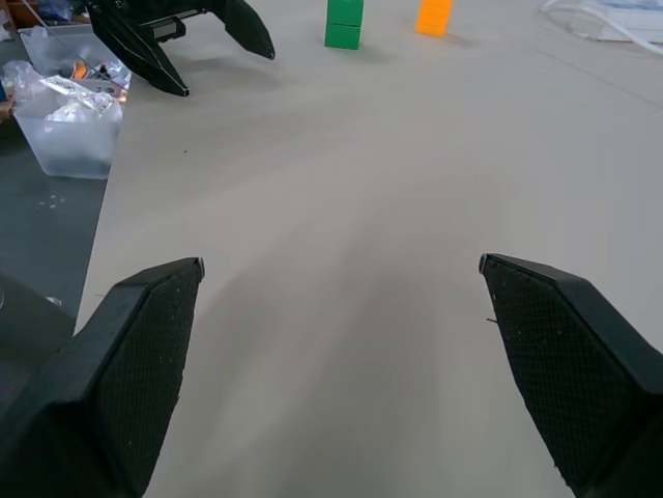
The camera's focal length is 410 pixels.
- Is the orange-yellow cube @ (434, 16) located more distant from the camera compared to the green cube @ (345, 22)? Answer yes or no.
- Yes.
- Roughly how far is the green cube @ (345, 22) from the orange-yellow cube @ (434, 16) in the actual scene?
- 12.0 cm.
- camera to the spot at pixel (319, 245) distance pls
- 15.5 cm.
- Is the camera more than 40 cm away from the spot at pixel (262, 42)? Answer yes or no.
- No.
